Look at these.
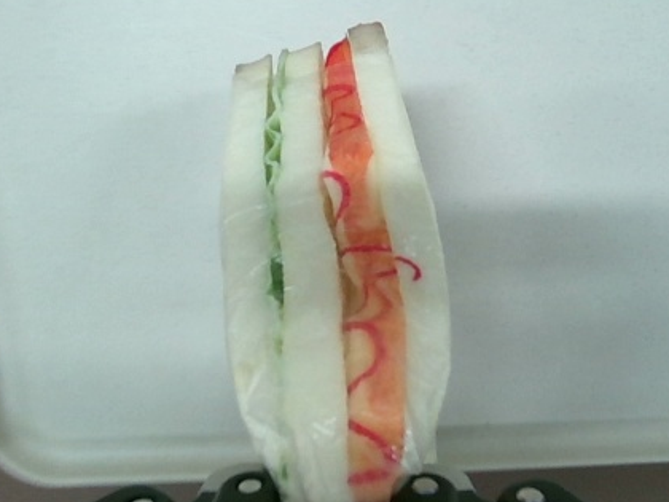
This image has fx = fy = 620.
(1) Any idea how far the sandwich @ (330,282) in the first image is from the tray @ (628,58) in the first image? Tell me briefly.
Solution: My estimate is 20.2 cm.
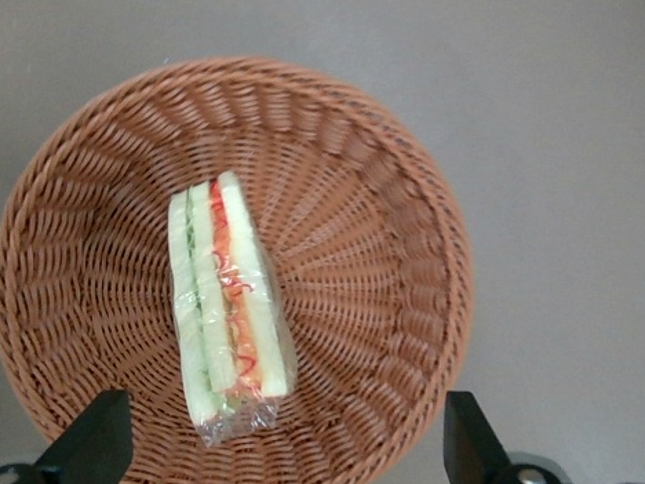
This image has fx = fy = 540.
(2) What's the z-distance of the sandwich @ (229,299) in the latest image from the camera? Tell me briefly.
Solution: Somewhere near 28.8 cm.
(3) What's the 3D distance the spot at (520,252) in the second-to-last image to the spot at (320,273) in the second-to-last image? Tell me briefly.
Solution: That's roughly 17.5 cm.
